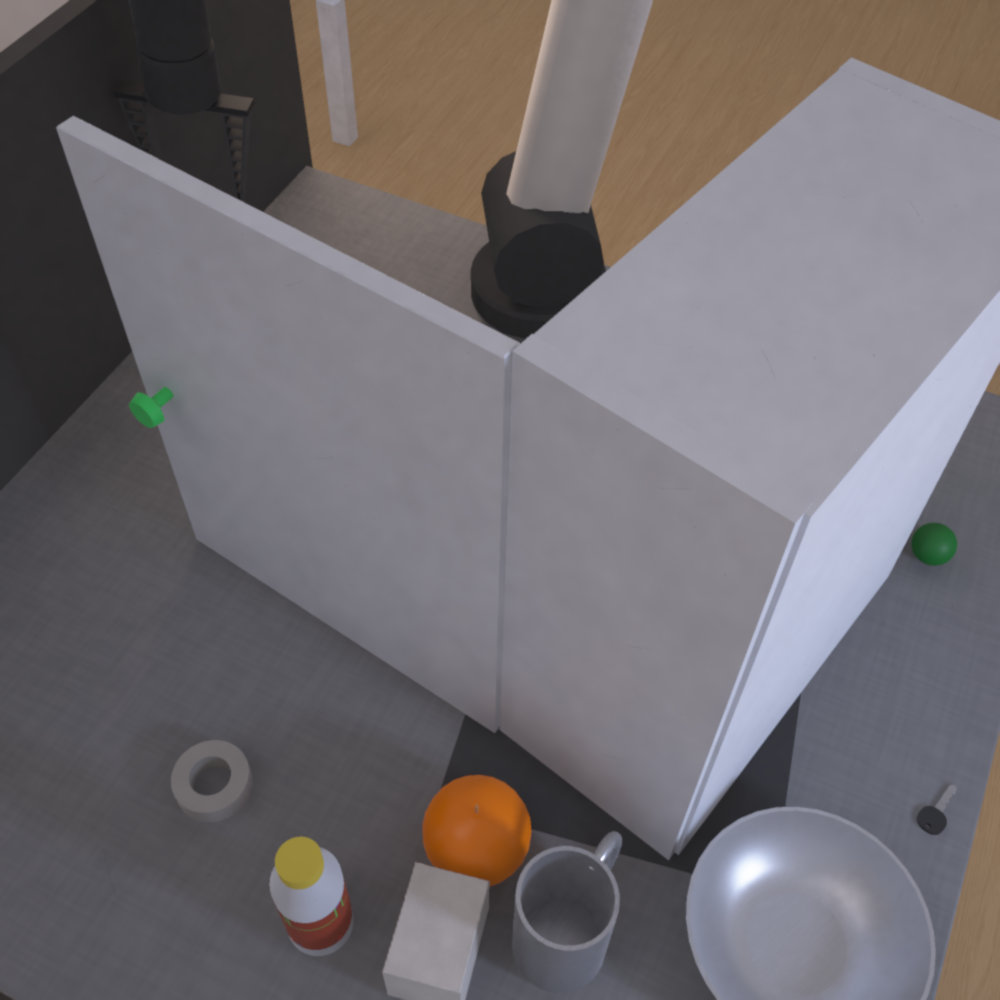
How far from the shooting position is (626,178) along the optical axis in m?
2.769

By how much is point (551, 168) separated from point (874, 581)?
469 millimetres

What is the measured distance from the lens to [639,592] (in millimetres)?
655

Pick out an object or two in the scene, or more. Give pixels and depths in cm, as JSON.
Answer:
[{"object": "box", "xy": [436, 935], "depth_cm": 78.0}]

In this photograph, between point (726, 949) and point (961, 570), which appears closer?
point (726, 949)

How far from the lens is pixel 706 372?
58.1cm

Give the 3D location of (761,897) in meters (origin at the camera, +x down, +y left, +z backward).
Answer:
(0.294, -0.193, -0.855)

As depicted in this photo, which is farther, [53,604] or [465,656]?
[53,604]

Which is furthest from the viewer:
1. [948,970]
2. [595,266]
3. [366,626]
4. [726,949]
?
[948,970]

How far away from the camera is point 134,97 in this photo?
1005mm

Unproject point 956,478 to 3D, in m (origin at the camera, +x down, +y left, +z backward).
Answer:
(-0.020, -0.434, -1.100)

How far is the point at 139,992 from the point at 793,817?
48.5cm

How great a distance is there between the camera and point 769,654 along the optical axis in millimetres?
671

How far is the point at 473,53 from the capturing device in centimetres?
307.4

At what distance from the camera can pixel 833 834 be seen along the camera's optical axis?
0.855 m

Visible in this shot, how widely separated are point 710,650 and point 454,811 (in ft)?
0.885

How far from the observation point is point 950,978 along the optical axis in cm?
168.0

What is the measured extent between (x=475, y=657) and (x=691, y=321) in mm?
348
